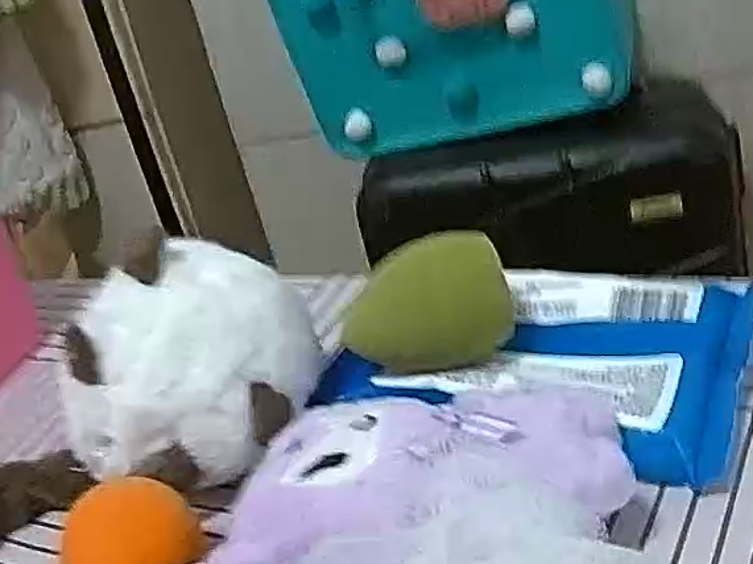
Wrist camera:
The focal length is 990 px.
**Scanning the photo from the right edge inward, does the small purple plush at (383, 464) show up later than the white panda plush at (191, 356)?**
no

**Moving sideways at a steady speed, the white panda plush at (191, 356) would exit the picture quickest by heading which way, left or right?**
left

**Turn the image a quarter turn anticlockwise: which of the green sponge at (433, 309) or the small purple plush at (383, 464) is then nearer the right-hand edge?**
the small purple plush

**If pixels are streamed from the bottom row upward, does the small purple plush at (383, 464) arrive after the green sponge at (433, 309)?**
no

